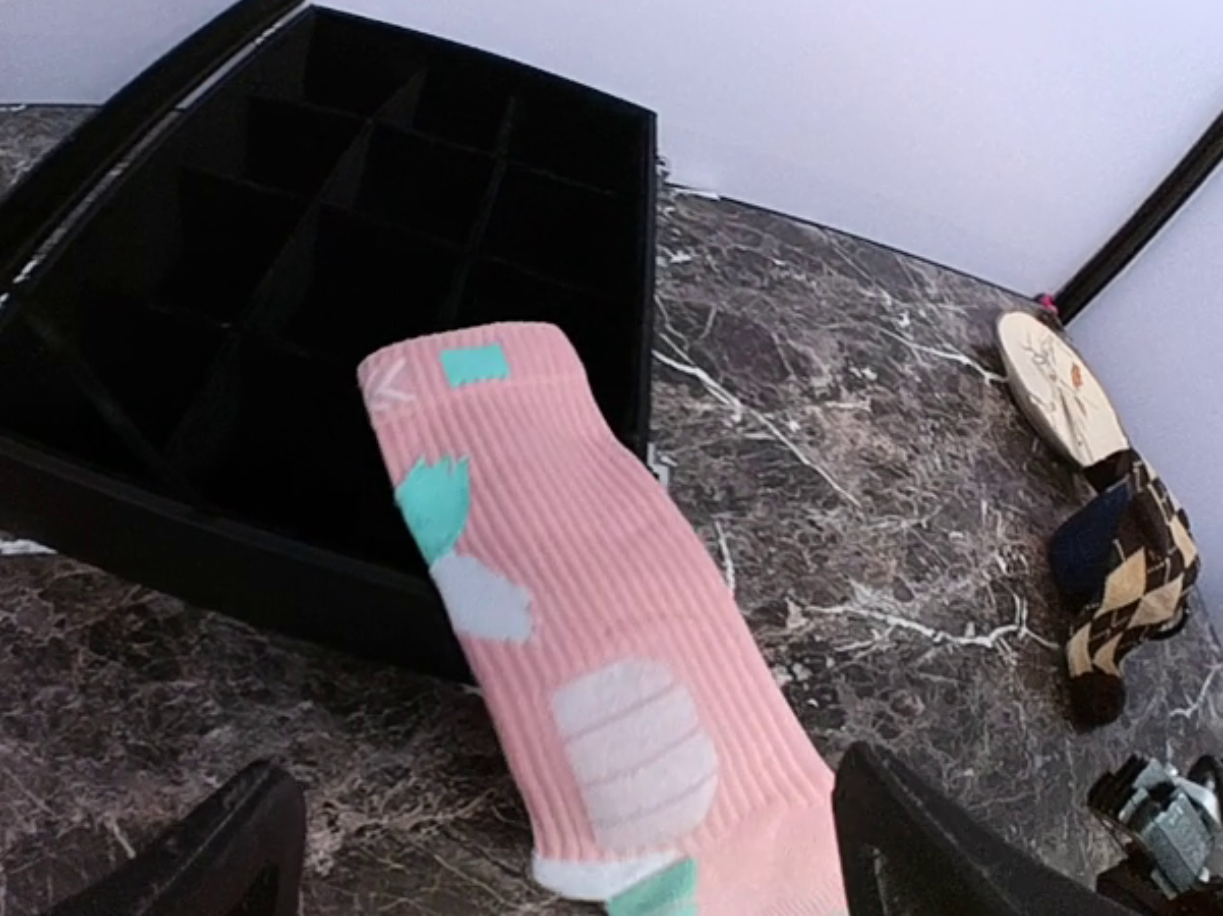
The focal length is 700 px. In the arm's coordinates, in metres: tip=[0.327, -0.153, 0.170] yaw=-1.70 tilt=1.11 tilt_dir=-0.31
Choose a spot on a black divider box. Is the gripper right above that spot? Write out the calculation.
Black divider box: pixel (375, 184)
Spot straight below the gripper: (409, 851)
Offset right in the image ≈ -0.060 m
Offset up in the image ≈ 0.309 m
Image right, in the arm's axes = (cos(yaw), sin(yaw)) = (cos(-1.70), sin(-1.70)) = (-0.129, -0.992)
Image up, in the arm's axes = (-sin(yaw), cos(yaw)) = (0.992, -0.129)
Move = offset right × image right + offset up × image up = -0.060 × (-0.129, -0.992) + 0.309 × (0.992, -0.129) = (0.314, 0.020) m
New position = tip + move = (0.327, -0.153) + (0.314, 0.020) = (0.641, -0.133) m
Distance to move = √(0.314² + 0.020²) = 0.315 m
Lined up (within 0.02 m)? 0.315 ≥ 0.02, so no
